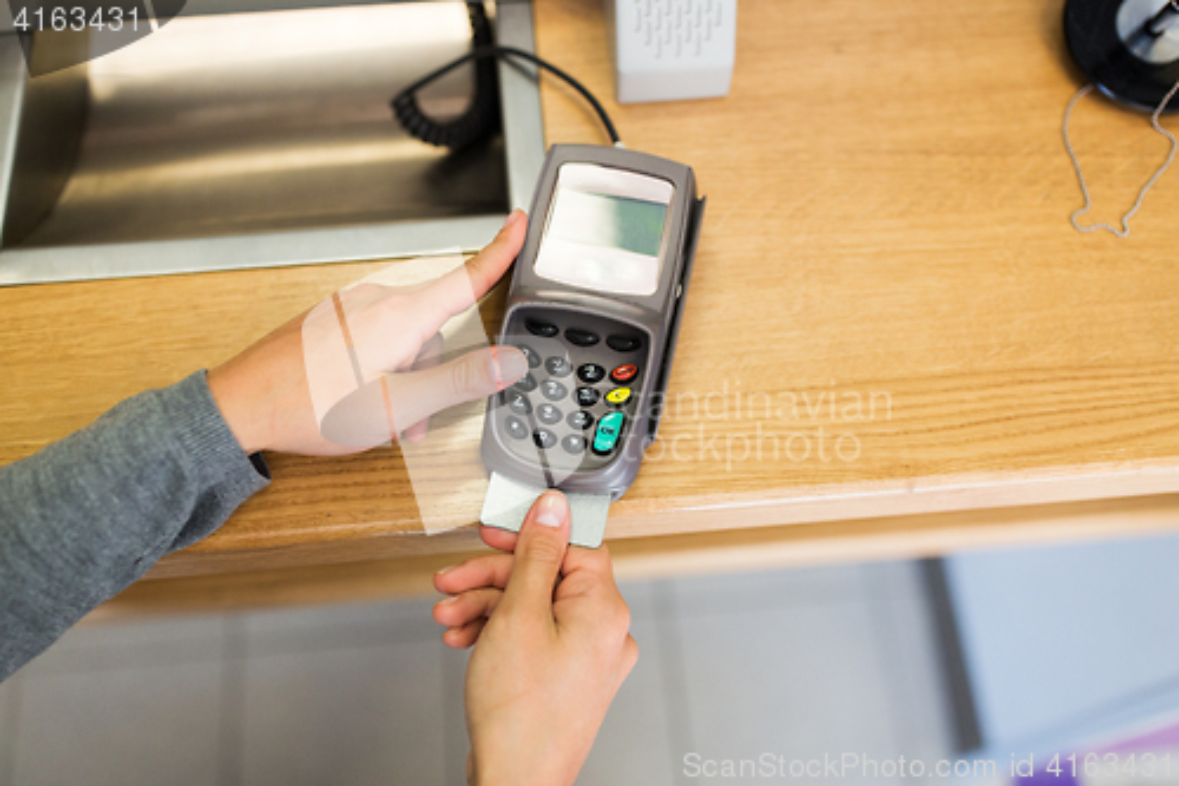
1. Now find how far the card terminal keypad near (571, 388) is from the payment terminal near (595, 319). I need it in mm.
33 millimeters.
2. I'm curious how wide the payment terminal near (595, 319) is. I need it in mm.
77 millimeters.
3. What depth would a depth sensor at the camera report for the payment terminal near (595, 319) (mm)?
430 millimeters.
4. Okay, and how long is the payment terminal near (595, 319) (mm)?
153 millimeters.
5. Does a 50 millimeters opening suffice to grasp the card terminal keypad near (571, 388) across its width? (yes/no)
No.
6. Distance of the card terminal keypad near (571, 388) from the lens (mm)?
431 millimeters.
